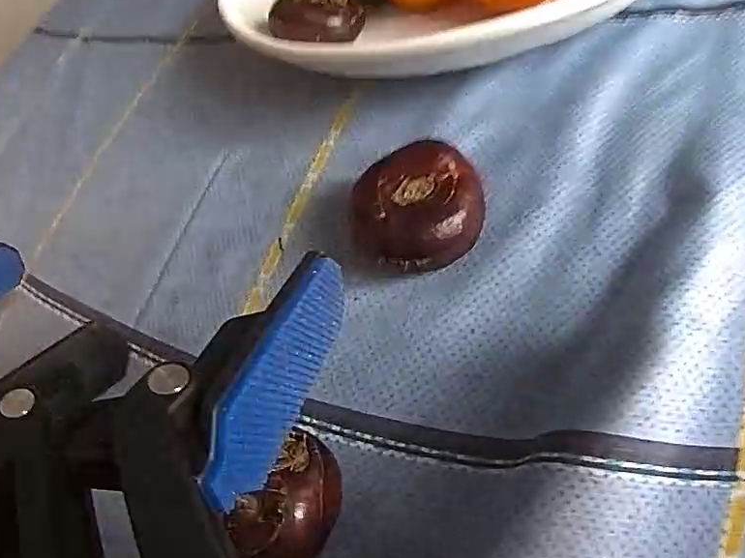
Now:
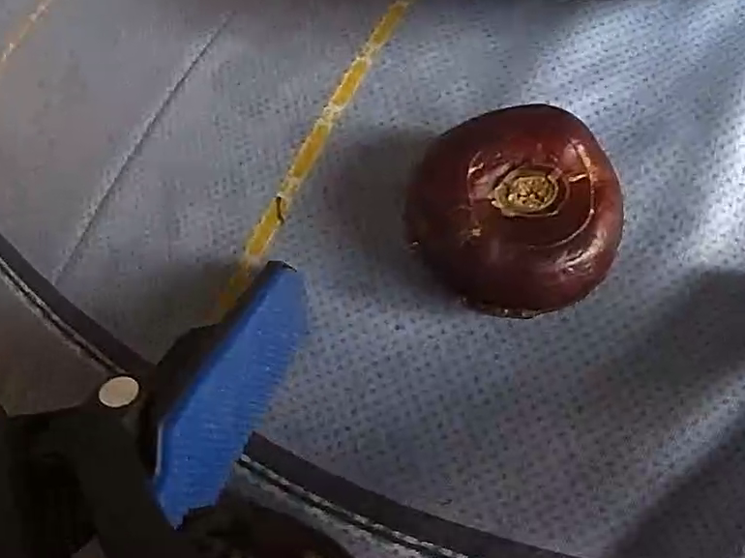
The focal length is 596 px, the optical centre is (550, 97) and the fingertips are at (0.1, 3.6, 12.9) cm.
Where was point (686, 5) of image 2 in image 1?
[542, 56]
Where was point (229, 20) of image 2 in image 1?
[239, 134]
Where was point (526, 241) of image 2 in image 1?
[415, 217]
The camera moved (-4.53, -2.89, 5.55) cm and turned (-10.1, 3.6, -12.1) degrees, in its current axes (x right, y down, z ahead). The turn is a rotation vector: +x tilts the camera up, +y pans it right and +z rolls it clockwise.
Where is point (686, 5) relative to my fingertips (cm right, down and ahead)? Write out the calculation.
Match in image 1: (542, 56)
Lens distortion: small
With the camera's turn undone = (542, 56) rotated by (10.1, -3.6, 12.1) degrees = (524, -56)
Parallax in x = 524 - 686 = -162 px
Pixels from centre = 524 - 550 = -26 px
Depth = (focal length * move right - pixels from centre * move ahead) / parallax = (596 * (-4.53) - (-26) * 5.55) / (-162) = (-2699.88 - (-144.3)) / (-162) = -2555.58 / (-162) = 15.8 cm
Right of the camera = (x - centre x) * depth / focal length = (686 - 550) * 15.8 / 596 = 3.6 cm
Down from the camera = (y - centre y) * depth / focal length = (5 - 97) * 15.8 / 596 = -2.4 cm
From the fingertips = (right, down, depth) - fingertips = (3.6, -2.4, 15.8) - (0.1, 3.6, 12.9) = (3.5, -6.0, 2.9) cm
Would the fingertips close on that exact spot? no
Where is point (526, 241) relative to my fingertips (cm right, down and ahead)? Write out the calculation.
Match in image 1: (415, 217)
Lens distortion: small
With the camera's turn undone = (415, 217) rotated by (10.1, -3.6, 12.1) degrees = (366, 77)
Parallax in y = 77 - 241 = -164 px
Pixels from centre = 77 - 97 = -20 px
Depth = (focal length * move down - pixels from centre * move ahead) / parallax = (596 * (-2.89) - (-20) * 5.55) / (-164) = (-1722.44 - (-111)) / (-164) = -1611.44 / (-164) = 9.8 cm
Right of the camera = (x - centre x) * depth / focal length = (526 - 550) * 9.8 / 596 = -0.4 cm
Down from the camera = (y - centre y) * depth / focal length = (241 - 97) * 9.8 / 596 = 2.4 cm
From the fingertips = (right, down, depth) - fingertips = (-0.4, 2.4, 9.8) - (0.1, 3.6, 12.9) = (-0.5, -1.2, -3.1) cm
Would the fingertips close on that exact spot? no
